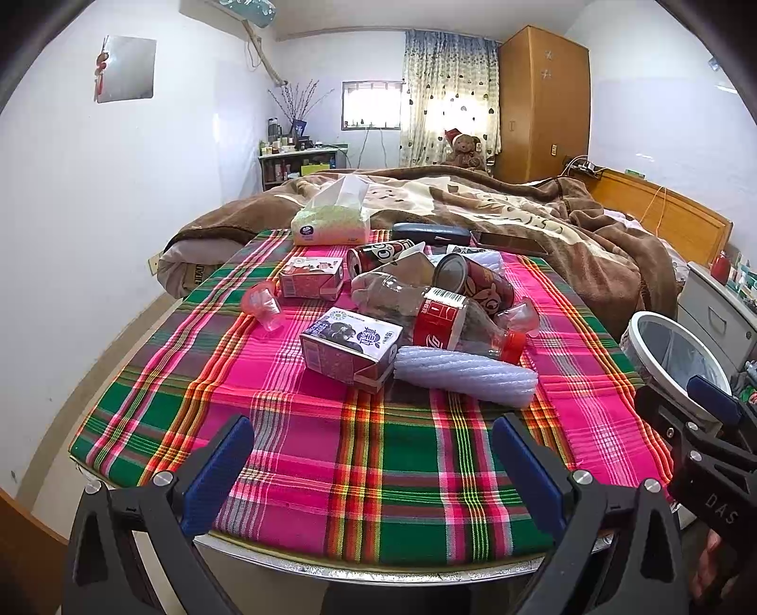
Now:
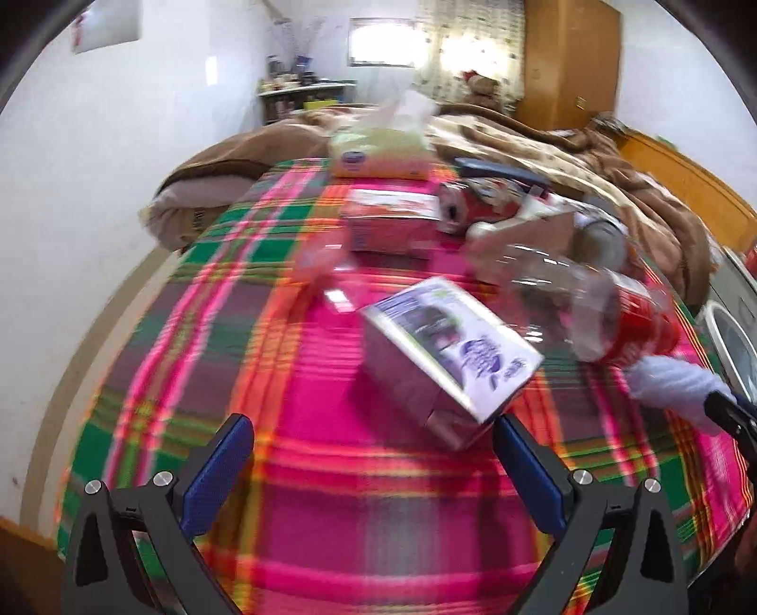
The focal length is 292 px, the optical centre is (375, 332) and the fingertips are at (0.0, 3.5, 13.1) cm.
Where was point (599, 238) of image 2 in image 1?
[451, 270]
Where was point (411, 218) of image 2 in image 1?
[319, 274]
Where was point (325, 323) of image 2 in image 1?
[260, 335]
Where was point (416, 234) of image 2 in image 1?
[324, 284]
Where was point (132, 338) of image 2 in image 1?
[150, 341]
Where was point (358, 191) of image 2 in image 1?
[294, 258]
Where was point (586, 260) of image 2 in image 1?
[436, 285]
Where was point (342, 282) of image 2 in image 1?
[274, 315]
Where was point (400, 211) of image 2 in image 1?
[313, 270]
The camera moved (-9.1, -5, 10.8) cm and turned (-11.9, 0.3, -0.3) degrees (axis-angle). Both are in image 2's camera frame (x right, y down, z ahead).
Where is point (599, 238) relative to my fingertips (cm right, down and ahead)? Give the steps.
Match in image 1: (451, 270)
Lens distortion: too large to triangulate
Estimated depth ≈ 16.1 cm
Right of the camera ≈ 16.7 cm
Down from the camera ≈ -7.0 cm
Offset = (right, down, depth) - fingertips = (16.7, -7.0, 16.1) - (0.0, 3.5, 13.1) = (16.7, -10.5, 3.0) cm
Is that point where the fingertips would close? no
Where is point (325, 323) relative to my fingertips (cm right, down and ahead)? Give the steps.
Match in image 1: (260, 335)
Lens distortion: too large to triangulate
Estimated depth ≈ 17.0 cm
Right of the camera = (x - centre x) × depth / focal length = (325 - 375) × 17.0 / 292 = -2.9 cm
Down from the camera = (y - centre y) × depth / focal length = (323 - 332) × 17.0 / 292 = -0.5 cm
Offset = (right, down, depth) - fingertips = (-2.9, -0.5, 17.0) - (0.0, 3.5, 13.1) = (-2.9, -4.0, 3.9) cm
Is that point where the fingertips would close? no
